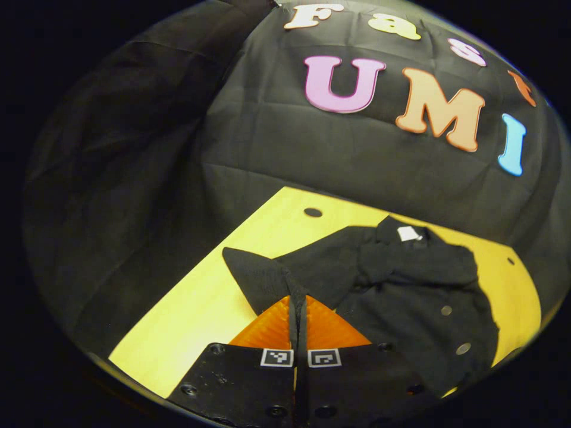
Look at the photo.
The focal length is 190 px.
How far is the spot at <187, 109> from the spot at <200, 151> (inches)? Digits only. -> 9.0
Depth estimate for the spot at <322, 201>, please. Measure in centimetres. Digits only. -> 54.2
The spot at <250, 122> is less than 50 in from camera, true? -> yes
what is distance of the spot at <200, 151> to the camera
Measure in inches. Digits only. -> 27.2
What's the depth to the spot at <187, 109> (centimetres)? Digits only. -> 49.9
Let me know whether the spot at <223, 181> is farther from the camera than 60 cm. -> yes
